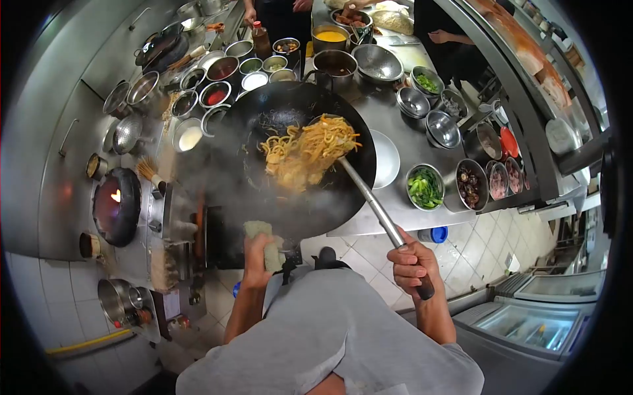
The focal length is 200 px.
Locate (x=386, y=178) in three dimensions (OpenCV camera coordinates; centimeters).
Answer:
(26.6, -3.2, 64.9)

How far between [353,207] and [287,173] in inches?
8.18

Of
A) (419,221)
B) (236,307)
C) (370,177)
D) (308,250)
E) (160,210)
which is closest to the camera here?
(236,307)

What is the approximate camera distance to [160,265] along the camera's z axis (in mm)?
671

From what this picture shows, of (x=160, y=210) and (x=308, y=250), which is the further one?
(x=308, y=250)

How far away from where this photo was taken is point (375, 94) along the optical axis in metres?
0.76

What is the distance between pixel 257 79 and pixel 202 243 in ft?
3.61

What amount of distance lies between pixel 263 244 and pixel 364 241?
1.14m

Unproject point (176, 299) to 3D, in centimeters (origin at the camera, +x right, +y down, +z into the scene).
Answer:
(-88.9, 75.9, 100.1)

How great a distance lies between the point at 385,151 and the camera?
0.69m

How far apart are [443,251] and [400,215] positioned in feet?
4.01

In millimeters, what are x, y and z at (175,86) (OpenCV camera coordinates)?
(-918, -699, 1047)

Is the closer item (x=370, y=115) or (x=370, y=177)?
(x=370, y=177)

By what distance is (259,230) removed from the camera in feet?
1.40

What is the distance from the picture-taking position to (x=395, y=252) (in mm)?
312

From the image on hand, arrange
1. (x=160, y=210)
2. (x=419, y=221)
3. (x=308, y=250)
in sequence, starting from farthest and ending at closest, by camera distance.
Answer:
1. (x=308, y=250)
2. (x=160, y=210)
3. (x=419, y=221)

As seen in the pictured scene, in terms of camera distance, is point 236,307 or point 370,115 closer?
point 236,307

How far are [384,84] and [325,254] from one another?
1137 millimetres

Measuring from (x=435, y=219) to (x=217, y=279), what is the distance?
4.942 ft

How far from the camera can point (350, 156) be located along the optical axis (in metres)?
0.56

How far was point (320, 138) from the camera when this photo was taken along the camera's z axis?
0.52m

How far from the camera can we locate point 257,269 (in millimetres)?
383

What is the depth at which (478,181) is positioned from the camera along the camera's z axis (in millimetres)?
581
